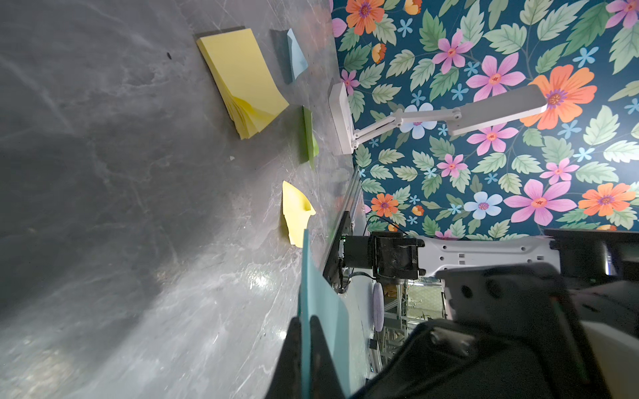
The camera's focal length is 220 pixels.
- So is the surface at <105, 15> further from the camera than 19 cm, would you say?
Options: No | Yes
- No
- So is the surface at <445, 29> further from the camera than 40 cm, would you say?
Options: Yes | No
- Yes
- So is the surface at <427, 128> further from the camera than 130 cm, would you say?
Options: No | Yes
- No
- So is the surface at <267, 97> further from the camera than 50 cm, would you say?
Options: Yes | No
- No
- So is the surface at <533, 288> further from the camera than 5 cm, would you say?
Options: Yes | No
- Yes
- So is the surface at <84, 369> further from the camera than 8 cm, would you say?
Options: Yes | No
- Yes
